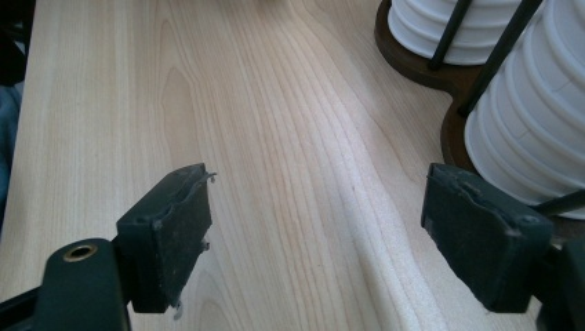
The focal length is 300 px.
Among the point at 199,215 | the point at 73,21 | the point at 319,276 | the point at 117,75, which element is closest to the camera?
the point at 199,215

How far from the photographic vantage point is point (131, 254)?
65 millimetres

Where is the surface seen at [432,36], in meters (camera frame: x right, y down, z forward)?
(0.083, -0.076, 0.177)

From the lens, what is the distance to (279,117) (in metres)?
0.20

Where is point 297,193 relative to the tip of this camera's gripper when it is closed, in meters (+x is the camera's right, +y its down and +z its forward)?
(-0.006, 0.010, 0.066)

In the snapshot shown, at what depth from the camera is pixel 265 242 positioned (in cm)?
16.8

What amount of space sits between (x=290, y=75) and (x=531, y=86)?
14.4 centimetres

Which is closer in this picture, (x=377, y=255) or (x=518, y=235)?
(x=518, y=235)

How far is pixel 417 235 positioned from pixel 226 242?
0.344 feet

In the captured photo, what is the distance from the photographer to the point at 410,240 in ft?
0.52

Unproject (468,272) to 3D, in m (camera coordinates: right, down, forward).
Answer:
(0.045, 0.028, 0.076)

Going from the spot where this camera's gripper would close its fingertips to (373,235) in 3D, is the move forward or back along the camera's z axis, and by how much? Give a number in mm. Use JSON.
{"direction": "forward", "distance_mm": 50}

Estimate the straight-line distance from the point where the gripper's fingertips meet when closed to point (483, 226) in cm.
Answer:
5.6

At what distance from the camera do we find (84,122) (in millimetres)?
223

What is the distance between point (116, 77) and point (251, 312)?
20.7 centimetres

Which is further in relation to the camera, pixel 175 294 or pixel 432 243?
pixel 432 243

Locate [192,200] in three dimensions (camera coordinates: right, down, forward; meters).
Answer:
(-0.027, 0.010, 0.081)

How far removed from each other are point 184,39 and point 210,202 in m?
0.15

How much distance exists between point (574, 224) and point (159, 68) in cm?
27.9

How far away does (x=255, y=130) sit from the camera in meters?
0.20

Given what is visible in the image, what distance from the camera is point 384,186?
17.4cm

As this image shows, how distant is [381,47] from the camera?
211 millimetres

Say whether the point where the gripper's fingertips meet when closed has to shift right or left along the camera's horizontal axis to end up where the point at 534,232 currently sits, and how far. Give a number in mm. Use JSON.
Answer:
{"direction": "right", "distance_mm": 42}

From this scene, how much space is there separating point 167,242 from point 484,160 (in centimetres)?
15.0

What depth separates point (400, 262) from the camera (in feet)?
0.51

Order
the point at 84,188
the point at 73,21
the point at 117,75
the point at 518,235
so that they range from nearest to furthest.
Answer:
the point at 518,235 < the point at 84,188 < the point at 117,75 < the point at 73,21

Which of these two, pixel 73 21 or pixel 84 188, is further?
pixel 73 21
